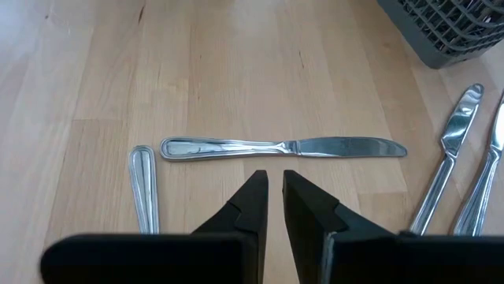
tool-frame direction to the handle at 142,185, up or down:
Down.
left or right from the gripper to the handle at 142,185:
Left.
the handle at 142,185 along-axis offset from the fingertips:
7.3 centimetres.
